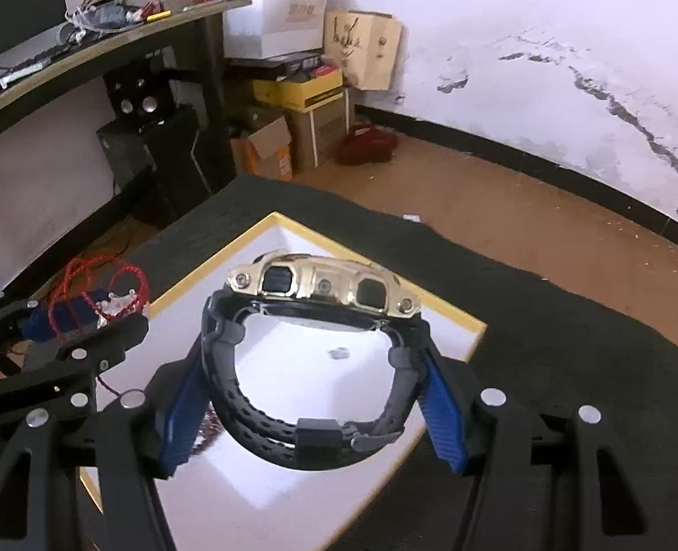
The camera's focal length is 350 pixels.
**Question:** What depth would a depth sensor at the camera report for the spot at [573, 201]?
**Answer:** 4.1 feet.

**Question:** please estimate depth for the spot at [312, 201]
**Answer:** 1.8 feet.

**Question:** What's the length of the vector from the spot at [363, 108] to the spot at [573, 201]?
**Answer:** 3.7 feet.

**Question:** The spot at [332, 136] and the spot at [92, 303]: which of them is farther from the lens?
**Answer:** The spot at [332, 136].

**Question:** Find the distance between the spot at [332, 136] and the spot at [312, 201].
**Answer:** 3.1 feet.

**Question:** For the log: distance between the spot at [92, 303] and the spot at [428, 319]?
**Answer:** 0.8 feet.

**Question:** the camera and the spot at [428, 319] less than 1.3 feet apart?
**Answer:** Yep.

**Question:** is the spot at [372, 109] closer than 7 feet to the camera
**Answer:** Yep.

